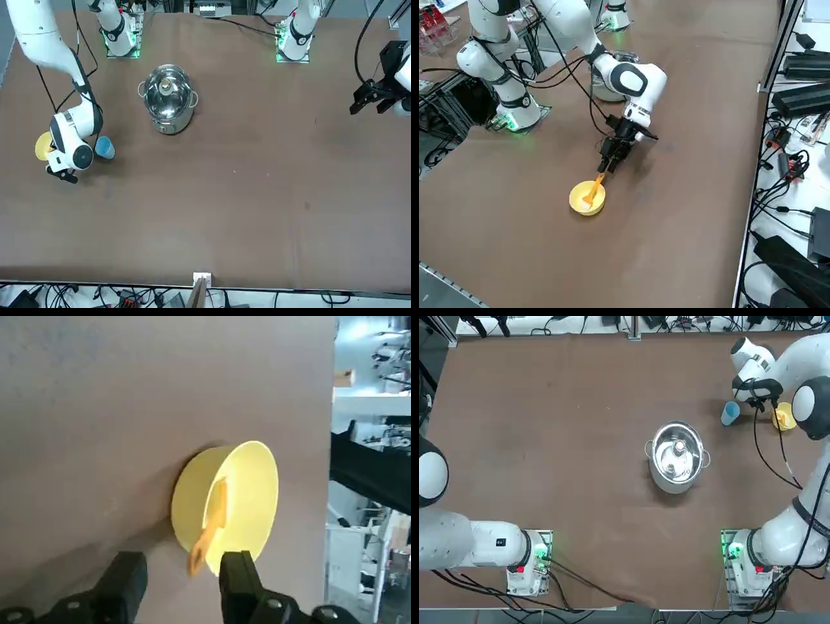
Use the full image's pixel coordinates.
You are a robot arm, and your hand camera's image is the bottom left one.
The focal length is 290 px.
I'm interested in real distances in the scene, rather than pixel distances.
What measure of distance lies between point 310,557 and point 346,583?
2.274 meters

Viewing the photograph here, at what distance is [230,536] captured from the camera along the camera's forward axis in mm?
287

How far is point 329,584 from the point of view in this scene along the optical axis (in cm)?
257.1

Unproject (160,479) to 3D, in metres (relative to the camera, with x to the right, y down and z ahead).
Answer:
(-0.035, 0.008, 0.222)

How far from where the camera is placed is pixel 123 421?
0.623ft

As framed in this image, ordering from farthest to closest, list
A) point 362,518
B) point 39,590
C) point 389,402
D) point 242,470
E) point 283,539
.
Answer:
point 362,518 > point 389,402 > point 283,539 > point 242,470 > point 39,590

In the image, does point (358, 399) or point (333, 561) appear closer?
point (358, 399)

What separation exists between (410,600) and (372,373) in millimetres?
3069

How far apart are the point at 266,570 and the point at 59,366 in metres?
0.363

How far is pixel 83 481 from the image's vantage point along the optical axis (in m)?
0.173

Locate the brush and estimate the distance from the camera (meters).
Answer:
(209, 528), 0.203 meters

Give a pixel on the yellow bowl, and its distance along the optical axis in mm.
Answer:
(254, 489), 292 mm

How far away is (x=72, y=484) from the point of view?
16.8cm

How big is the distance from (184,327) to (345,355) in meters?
3.277

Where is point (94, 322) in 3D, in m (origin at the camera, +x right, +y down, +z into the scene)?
(-0.064, -0.085, 0.165)

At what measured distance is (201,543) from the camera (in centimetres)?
18.2

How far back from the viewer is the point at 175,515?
9.01 inches

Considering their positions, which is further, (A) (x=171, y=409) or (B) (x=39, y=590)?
(A) (x=171, y=409)

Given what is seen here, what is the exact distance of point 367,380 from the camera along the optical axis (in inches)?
150.45
